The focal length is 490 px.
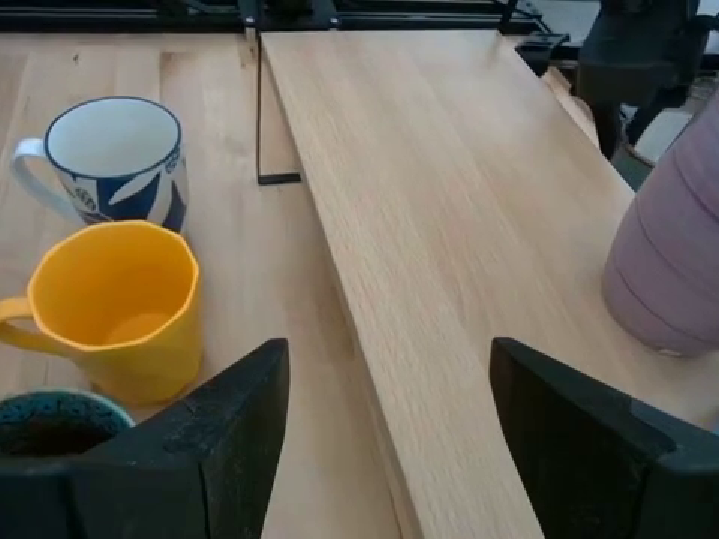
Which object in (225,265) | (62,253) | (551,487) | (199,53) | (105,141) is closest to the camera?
(551,487)

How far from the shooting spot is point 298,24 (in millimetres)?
594

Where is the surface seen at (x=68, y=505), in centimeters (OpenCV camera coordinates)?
(-2.1, 1.7, 3.5)

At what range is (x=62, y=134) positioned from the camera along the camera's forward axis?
327mm

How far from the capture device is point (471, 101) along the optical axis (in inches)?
13.46

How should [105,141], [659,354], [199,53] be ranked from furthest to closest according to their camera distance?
[199,53] → [105,141] → [659,354]

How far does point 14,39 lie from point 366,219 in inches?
22.36

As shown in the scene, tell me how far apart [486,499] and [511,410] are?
0.338 ft

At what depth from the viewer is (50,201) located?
348 mm

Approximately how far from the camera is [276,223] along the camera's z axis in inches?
17.34

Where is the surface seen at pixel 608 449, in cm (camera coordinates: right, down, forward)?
(3.4, 2.5, 6.7)

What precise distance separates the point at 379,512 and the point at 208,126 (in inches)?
16.10

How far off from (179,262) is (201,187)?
0.175 metres

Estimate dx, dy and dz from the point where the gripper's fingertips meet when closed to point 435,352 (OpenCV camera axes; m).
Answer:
(0.025, 0.017, 0.106)

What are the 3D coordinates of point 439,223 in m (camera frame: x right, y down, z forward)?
(0.043, -0.025, 0.264)

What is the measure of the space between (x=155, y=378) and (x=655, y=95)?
0.367 metres

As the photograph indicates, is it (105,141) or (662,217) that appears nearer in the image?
(662,217)

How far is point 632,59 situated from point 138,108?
33.7 centimetres

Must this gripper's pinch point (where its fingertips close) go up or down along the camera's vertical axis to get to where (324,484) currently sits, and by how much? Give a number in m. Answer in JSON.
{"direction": "down", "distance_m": 0.119}

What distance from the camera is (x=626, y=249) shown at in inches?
8.73

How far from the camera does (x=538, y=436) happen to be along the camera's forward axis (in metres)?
0.085

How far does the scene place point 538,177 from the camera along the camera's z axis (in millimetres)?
301

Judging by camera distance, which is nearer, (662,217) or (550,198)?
(662,217)

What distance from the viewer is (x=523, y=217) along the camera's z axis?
0.906 feet

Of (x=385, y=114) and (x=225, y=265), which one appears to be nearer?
(x=385, y=114)

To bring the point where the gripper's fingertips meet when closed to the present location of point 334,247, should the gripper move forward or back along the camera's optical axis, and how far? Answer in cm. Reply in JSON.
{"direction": "forward", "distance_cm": 13.6}

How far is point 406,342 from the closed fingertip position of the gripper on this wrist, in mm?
108
